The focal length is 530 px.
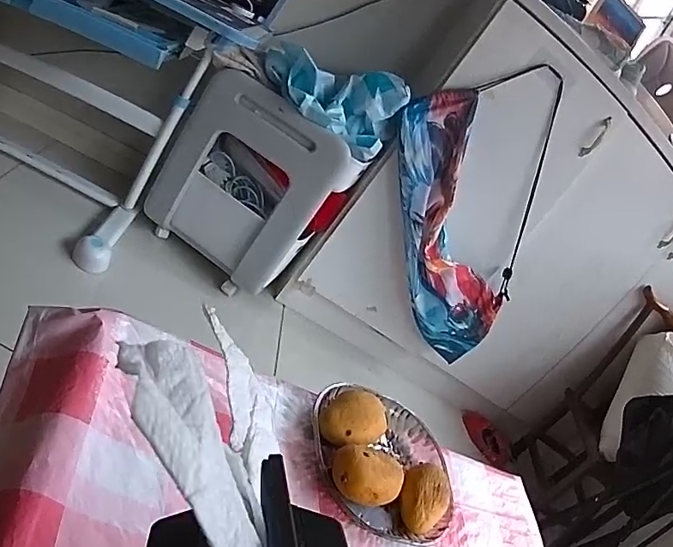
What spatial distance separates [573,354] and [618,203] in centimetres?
48.5

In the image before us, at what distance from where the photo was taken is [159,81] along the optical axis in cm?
124.1

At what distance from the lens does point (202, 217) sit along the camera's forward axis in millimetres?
1221

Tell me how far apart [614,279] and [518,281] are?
12.47 inches

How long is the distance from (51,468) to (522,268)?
1.283 meters

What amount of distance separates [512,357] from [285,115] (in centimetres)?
93.7

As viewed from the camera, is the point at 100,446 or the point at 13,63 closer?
the point at 100,446

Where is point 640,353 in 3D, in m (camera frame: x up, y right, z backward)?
(-0.203, 0.922, -1.381)

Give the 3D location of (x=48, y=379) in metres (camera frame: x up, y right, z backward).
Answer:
(-0.064, -0.179, -0.291)

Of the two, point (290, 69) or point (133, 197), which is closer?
point (290, 69)

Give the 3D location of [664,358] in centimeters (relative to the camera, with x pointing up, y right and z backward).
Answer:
(-20.3, 95.1, -128.6)

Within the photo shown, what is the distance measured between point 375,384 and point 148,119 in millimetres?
896

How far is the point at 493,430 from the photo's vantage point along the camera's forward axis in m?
1.596

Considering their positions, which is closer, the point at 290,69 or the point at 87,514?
the point at 87,514

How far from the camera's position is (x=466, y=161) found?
119.0 centimetres

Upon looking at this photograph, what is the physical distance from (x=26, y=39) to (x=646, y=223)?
5.713 ft

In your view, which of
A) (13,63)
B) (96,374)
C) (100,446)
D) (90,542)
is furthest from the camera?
(13,63)

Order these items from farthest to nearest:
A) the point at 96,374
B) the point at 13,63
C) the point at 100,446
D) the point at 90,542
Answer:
the point at 13,63, the point at 96,374, the point at 100,446, the point at 90,542

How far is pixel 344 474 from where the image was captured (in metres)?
0.361

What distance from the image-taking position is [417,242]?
1.230 metres

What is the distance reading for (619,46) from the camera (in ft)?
3.722

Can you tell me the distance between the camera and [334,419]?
403 mm

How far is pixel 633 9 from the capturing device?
4.712 feet
